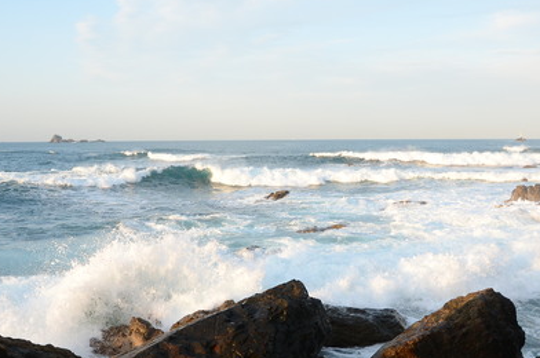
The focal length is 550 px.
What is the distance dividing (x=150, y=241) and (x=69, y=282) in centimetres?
201

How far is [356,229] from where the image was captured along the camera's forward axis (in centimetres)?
1521

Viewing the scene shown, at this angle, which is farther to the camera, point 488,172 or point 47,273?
point 488,172

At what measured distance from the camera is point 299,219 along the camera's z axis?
17921 mm

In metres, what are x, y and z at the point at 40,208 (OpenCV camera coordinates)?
(-8.83, 1.17, 21.65)

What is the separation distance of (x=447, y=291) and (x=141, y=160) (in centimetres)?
4873

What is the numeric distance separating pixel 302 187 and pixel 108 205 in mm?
11549

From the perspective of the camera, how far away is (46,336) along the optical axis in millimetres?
8412

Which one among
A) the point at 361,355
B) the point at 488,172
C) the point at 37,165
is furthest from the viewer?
the point at 37,165

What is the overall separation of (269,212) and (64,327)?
1176cm

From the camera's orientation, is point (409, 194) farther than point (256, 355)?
Yes

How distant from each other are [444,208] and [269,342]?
14417mm

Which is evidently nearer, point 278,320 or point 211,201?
point 278,320

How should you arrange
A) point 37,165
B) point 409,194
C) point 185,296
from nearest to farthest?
point 185,296 < point 409,194 < point 37,165

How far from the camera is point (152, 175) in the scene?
36431 millimetres

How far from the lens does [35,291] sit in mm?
9845

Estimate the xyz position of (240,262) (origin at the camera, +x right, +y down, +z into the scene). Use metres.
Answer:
(-0.59, 1.69, 11.04)

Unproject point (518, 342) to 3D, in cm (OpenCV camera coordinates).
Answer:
(265, 174, 564)

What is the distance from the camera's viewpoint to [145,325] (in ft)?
26.1

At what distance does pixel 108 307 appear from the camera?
29.9 feet

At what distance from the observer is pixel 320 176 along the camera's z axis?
3490cm

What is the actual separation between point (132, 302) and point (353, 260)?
447cm

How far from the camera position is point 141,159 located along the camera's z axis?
58222mm
